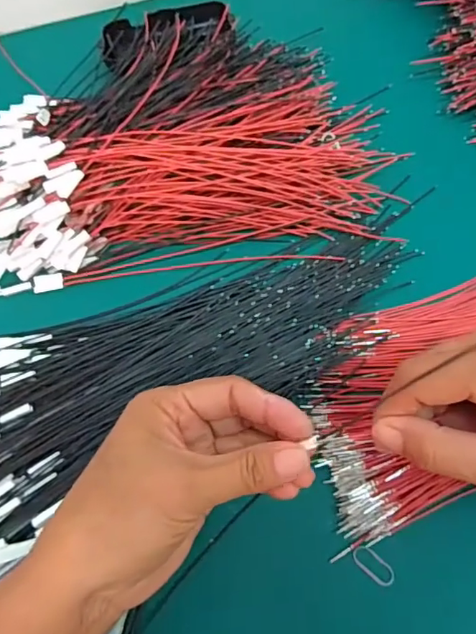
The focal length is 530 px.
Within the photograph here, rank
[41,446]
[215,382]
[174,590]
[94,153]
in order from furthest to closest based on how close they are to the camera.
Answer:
1. [94,153]
2. [41,446]
3. [174,590]
4. [215,382]

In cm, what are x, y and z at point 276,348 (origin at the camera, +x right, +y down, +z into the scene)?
(2.6, 2.0, 32.9)

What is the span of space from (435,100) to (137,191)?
0.799ft

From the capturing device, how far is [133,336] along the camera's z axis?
349 mm

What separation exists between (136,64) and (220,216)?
148 millimetres

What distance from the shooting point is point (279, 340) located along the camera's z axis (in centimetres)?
33.0

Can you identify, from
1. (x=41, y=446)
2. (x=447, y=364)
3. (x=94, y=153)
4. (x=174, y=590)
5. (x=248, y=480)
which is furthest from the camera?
(x=94, y=153)

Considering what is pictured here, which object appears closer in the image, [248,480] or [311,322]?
[248,480]

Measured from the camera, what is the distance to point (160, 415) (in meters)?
0.247

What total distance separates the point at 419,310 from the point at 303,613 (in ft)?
0.622

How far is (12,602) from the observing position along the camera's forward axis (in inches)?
8.56

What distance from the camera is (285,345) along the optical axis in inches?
12.92

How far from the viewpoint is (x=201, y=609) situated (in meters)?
0.281

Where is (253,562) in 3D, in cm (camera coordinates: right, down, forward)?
(1.0, 13.6, 28.8)

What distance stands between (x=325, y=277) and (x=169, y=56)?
8.90 inches

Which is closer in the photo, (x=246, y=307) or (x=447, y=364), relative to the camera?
(x=447, y=364)

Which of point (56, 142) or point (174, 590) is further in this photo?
point (56, 142)

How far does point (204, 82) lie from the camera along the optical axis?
0.408m

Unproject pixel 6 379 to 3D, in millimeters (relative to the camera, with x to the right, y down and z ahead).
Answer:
(-140, 39, 347)

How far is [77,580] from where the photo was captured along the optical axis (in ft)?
0.693

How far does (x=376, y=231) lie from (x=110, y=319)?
0.638ft

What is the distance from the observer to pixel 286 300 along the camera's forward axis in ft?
1.108

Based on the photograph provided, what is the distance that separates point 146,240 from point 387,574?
26.7 centimetres
